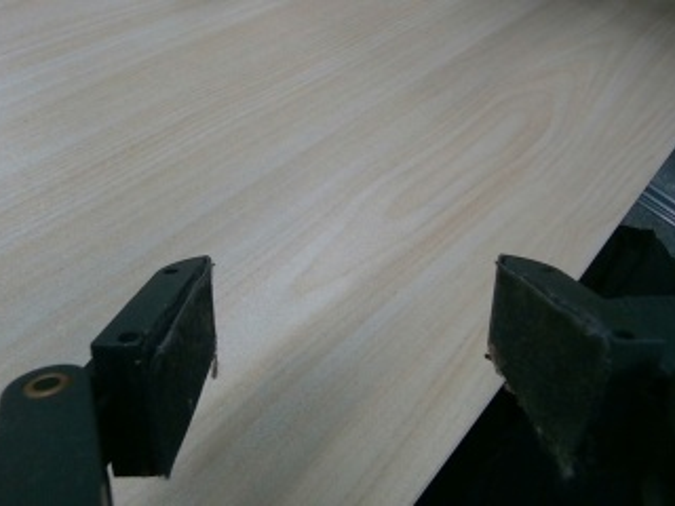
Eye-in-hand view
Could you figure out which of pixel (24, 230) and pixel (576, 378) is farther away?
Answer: Pixel (24, 230)
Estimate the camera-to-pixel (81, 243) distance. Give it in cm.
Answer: 14.2 centimetres
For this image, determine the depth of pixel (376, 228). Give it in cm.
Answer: 17.1 centimetres
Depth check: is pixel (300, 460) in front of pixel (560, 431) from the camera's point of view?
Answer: No
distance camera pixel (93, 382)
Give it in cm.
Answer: 6.5 centimetres
